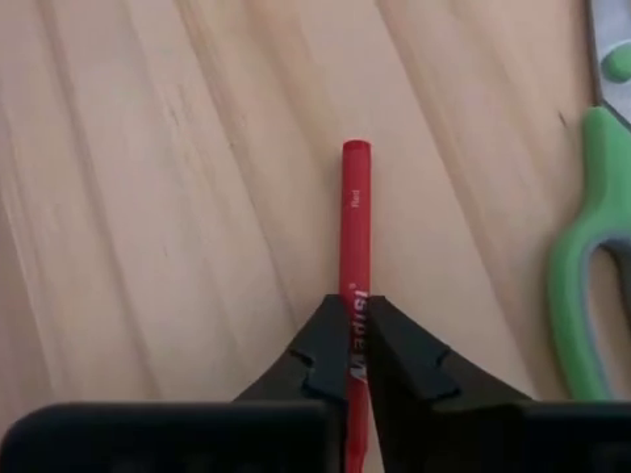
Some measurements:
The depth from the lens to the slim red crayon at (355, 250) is 108 mm.
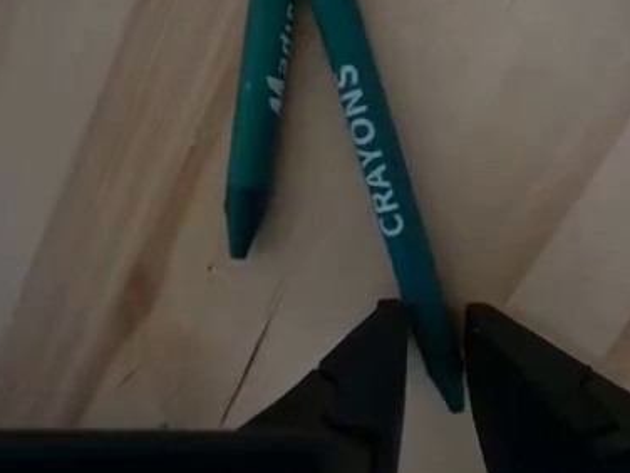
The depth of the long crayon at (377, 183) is 96 mm.
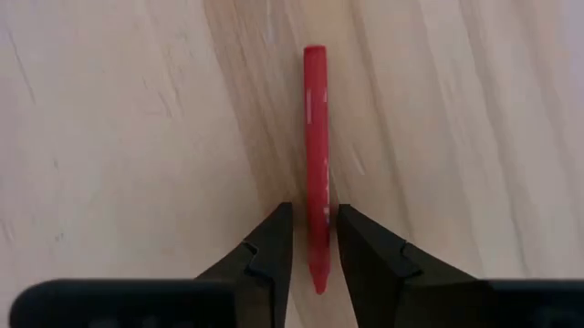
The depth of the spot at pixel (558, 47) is 96 mm.
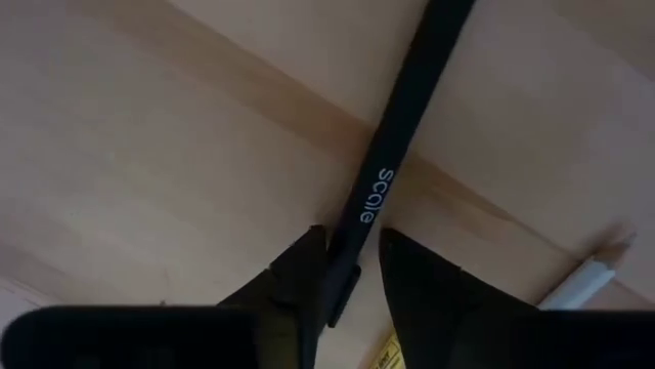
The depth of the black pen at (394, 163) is 94 mm.
